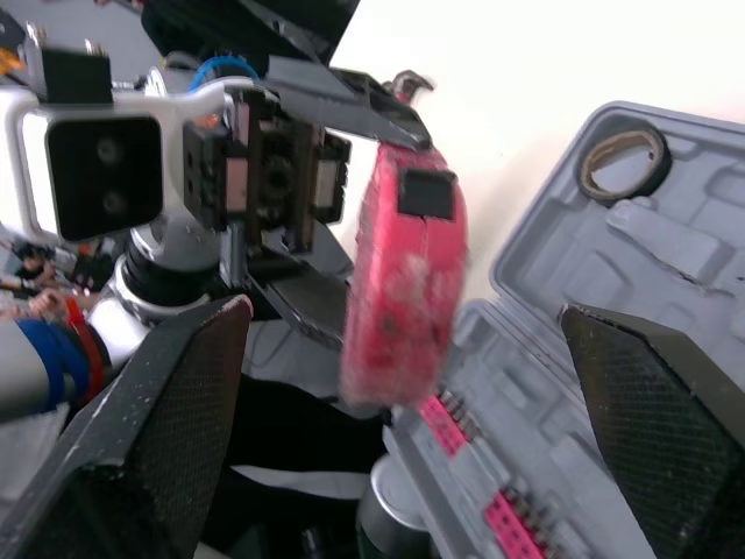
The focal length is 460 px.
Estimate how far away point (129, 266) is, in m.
0.289
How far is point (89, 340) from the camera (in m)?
0.304
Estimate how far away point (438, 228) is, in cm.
9.4
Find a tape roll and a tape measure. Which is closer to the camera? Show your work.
Tape roll: at (624, 162), depth ≈ 23.2 cm
Tape measure: at (401, 280), depth ≈ 9.1 cm
Comparison: 9.1 < 23.2
Closer to the camera: tape measure
